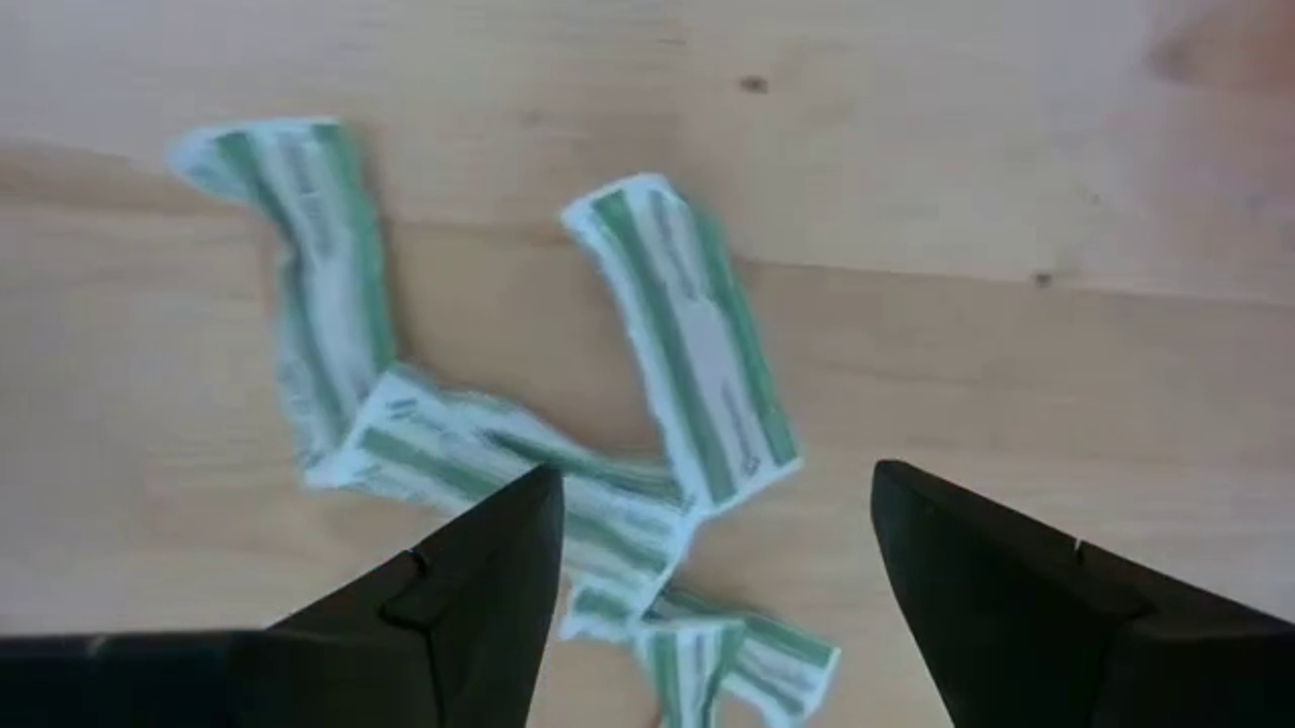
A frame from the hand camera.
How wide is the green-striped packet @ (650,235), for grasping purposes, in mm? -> 28 mm
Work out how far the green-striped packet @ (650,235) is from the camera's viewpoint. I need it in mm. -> 144 mm
